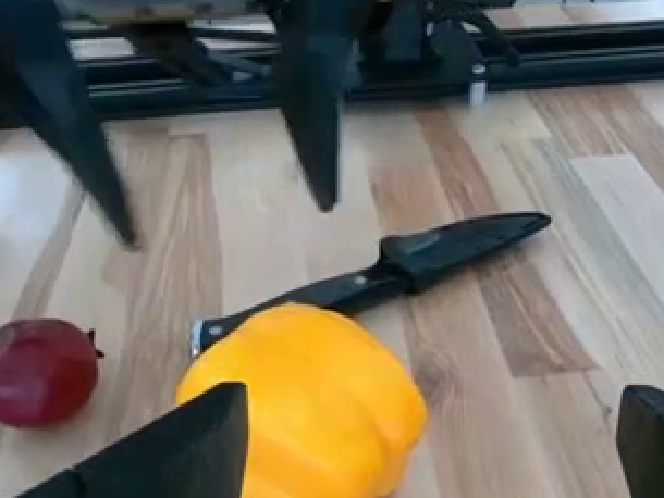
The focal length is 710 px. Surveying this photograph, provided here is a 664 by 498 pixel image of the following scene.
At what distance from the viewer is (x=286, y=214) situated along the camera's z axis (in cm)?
42.2

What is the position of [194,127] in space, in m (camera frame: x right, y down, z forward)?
(-0.097, -0.086, 0.516)

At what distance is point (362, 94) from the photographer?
52.3 cm

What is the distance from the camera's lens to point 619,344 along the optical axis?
32.2 centimetres

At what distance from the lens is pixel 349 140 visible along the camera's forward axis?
1.611 ft

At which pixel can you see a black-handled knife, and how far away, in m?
(390, 270), 0.356 m

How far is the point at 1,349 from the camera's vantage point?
287 millimetres

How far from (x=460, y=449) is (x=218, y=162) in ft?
0.884

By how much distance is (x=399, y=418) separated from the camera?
234 millimetres

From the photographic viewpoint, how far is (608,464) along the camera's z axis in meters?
0.270

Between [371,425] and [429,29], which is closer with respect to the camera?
[371,425]

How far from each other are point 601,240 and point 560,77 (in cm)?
20.4

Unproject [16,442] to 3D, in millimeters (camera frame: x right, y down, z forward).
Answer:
(-131, 81, 297)

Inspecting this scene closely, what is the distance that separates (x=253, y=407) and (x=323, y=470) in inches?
1.16

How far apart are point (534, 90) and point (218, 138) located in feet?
0.786

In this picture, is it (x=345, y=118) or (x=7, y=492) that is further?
(x=345, y=118)

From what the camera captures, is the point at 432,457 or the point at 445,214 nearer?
the point at 432,457

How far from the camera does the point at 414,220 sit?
411mm
